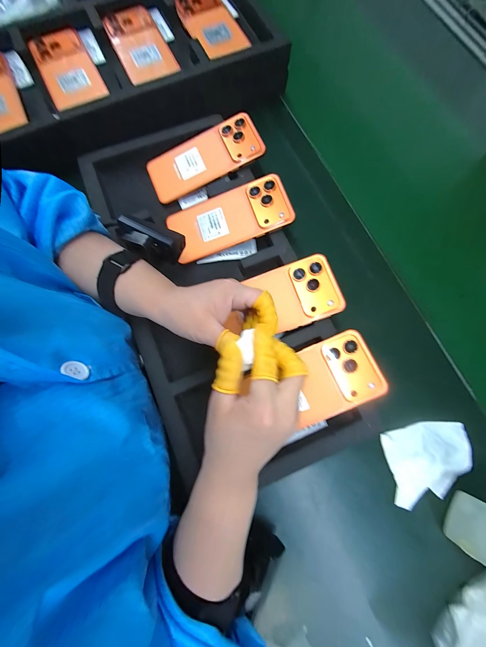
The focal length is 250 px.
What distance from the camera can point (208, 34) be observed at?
0.375m

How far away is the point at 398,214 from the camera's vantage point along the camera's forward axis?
31.15 inches

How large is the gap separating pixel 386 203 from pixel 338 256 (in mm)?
616

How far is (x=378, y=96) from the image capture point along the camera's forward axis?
0.648 metres

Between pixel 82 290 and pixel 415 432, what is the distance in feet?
1.341

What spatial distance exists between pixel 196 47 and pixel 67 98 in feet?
0.656

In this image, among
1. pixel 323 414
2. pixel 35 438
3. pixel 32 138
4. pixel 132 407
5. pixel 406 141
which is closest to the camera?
pixel 35 438

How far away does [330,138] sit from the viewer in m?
0.831

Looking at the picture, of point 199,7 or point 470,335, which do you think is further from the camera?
point 470,335

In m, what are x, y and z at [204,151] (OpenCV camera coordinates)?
(-0.055, -0.246, 0.353)

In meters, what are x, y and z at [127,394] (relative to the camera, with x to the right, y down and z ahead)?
(-0.107, 0.066, 0.229)

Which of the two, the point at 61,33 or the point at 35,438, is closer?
the point at 35,438

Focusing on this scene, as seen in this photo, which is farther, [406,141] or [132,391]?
[406,141]

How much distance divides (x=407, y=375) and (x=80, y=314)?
1.308 feet

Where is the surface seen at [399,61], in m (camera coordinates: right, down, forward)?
(0.344, -0.576, 0.542)

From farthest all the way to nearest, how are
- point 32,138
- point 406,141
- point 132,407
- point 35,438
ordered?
point 406,141 > point 32,138 > point 132,407 > point 35,438

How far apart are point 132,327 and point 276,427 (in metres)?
0.194

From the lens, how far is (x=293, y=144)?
399mm

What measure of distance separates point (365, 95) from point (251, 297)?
80.9 centimetres

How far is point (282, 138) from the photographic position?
0.397 m

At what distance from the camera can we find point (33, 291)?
0.639ft

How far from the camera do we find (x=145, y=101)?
0.347 meters

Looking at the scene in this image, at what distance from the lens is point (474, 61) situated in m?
0.481
